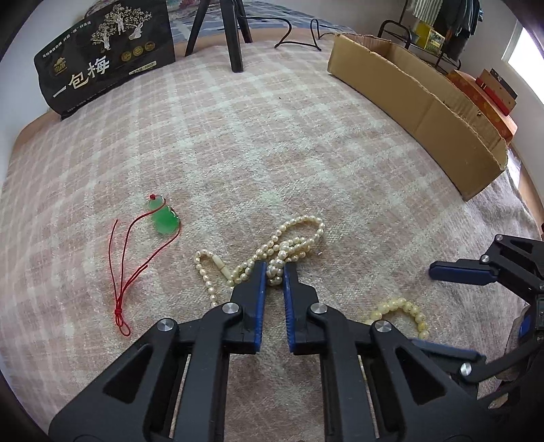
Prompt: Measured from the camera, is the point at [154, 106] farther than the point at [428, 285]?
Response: Yep

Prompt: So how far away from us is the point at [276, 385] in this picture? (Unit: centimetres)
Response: 8.9

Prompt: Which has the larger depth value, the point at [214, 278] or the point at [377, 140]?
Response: point at [377, 140]

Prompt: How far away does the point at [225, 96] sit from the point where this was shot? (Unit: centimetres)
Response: 19.2

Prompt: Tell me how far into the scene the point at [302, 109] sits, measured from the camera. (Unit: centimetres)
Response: 18.8

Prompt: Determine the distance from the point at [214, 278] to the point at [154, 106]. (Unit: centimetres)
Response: 19.6

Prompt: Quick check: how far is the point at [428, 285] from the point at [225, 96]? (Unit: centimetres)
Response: 25.5

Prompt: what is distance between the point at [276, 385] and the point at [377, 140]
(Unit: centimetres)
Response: 21.7

